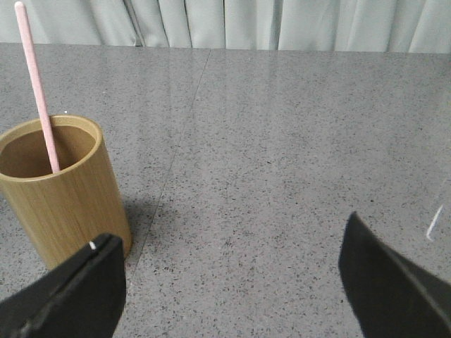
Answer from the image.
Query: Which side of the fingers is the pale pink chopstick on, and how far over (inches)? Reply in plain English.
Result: The lateral shift required before the jaws line up with the pale pink chopstick is 6.2 inches left.
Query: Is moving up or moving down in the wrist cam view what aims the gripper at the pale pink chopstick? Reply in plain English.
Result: In this camera frame, the fingers aim at the pale pink chopstick once they move up.
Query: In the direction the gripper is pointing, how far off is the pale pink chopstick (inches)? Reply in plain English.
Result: The forward distance from the fingertips along the gripper's axis to the pale pink chopstick is 7.4 inches.
